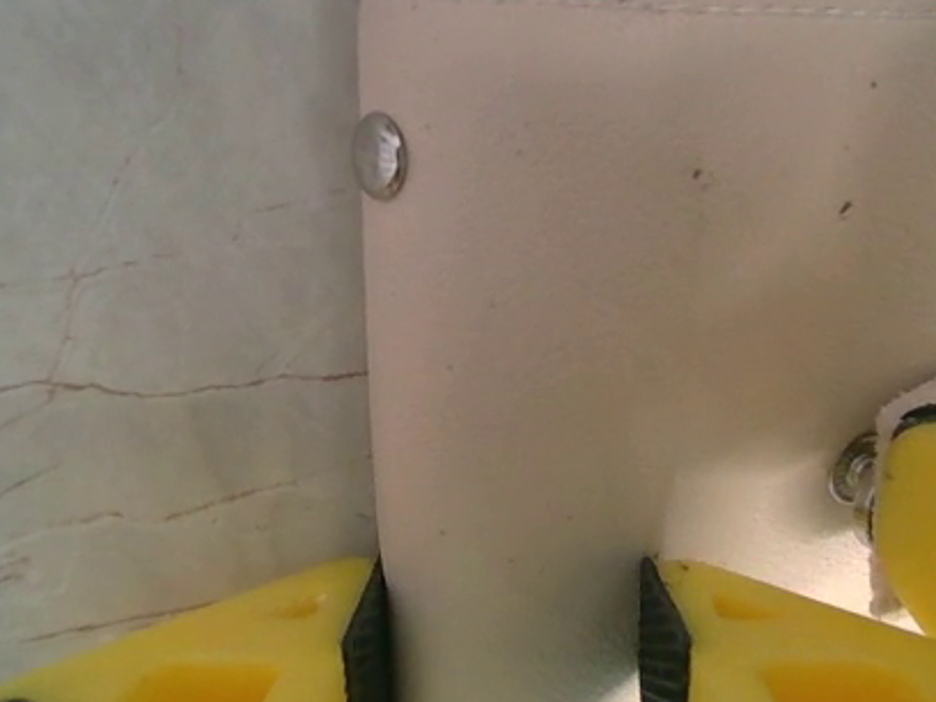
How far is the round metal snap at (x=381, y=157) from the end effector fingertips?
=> 2.0 inches.
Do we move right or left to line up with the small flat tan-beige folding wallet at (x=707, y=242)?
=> Right.
